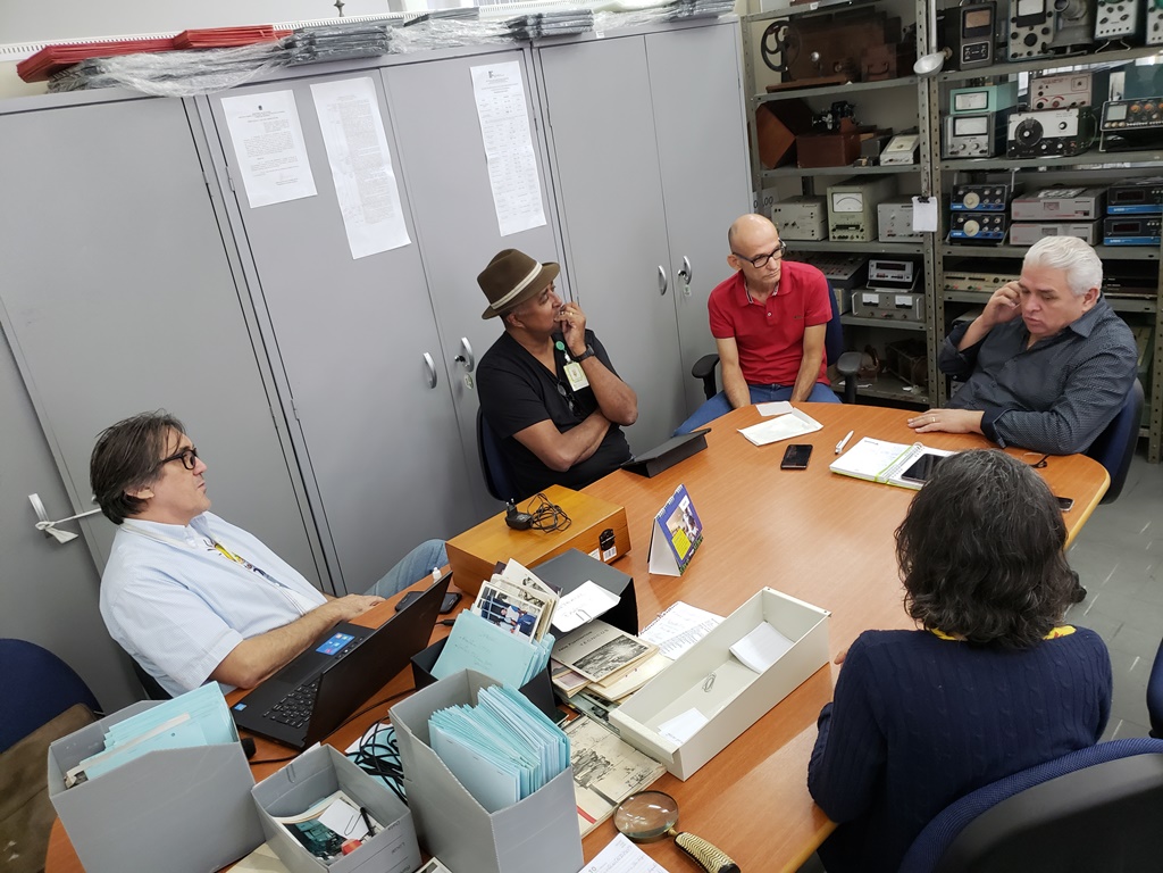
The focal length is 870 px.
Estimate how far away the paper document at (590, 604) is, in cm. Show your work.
Opposite edges: (552, 625), (609, 590)
Actual size ≈ 12.6 cm
Size in pixels = √((609 - 552)² + (625 - 590)²) = 67 px
Depth = focal length · actual size / size in pixels = 870 · 12.6 / 67 = 163.6 cm
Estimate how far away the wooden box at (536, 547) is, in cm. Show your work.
Opposite edges: (448, 557), (625, 514)
Actual size ≈ 44.4 cm
Size in pixels = √((625 - 448)² + (557 - 514)²) = 182 px
Depth = focal length · actual size / size in pixels = 870 · 44.4 / 182 = 212.2 cm
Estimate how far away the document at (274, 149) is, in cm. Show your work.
Opposite edges: (255, 94), (281, 203)
Actual size ≈ 32.6 cm
Size in pixels = √((281 - 255)² + (203 - 94)²) = 112 px
Depth = focal length · actual size / size in pixels = 870 · 32.6 / 112 = 253.2 cm
